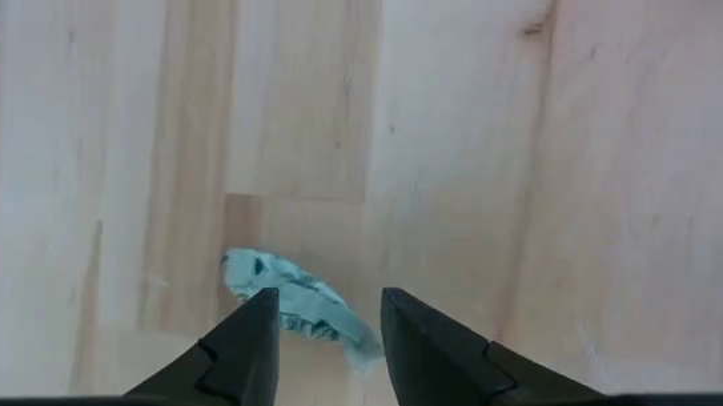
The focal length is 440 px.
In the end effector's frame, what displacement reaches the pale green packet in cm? left: 0.5 cm, down: 0.7 cm, forward: 0.9 cm
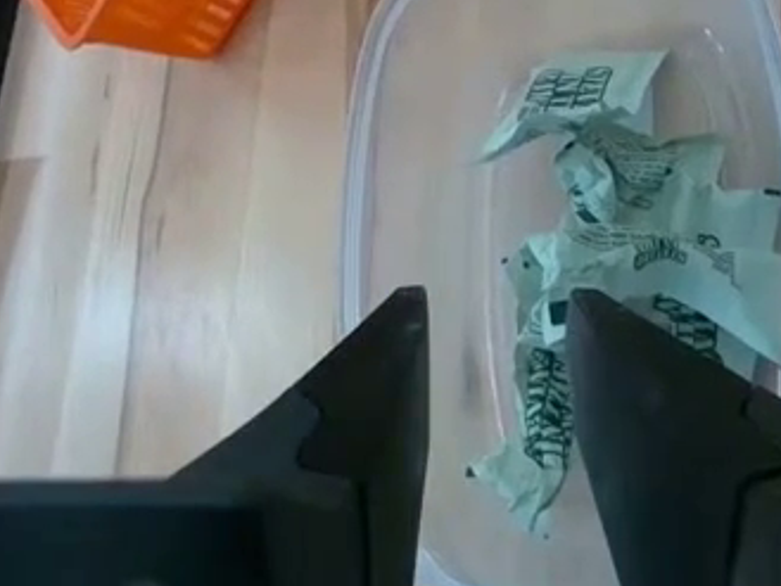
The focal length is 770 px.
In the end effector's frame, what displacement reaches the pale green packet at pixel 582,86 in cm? right: 2.4 cm, up: 1.8 cm, forward: 7.3 cm
